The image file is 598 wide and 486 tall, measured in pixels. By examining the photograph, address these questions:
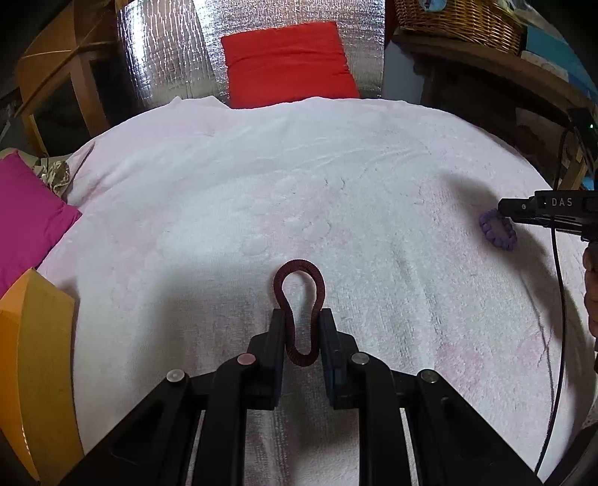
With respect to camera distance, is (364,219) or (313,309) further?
(364,219)

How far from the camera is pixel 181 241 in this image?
0.186m

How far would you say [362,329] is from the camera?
126 millimetres

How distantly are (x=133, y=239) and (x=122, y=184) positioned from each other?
22.2 centimetres

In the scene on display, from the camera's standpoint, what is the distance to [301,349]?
12.2cm

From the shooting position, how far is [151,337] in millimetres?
133

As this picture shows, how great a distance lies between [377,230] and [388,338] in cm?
8.4

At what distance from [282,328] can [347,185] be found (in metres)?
0.153

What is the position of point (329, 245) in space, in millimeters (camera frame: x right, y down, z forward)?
(22, -8, 166)

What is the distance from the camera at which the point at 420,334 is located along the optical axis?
0.387 ft

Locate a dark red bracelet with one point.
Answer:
[298, 310]

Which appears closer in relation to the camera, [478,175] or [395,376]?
[395,376]

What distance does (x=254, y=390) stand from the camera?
0.068m

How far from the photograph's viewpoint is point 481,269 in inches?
5.46

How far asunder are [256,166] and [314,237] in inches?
5.24

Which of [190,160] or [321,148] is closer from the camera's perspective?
[321,148]

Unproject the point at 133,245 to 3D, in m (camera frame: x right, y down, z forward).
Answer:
(-0.169, -0.012, 0.192)

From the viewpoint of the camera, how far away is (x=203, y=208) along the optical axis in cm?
20.8
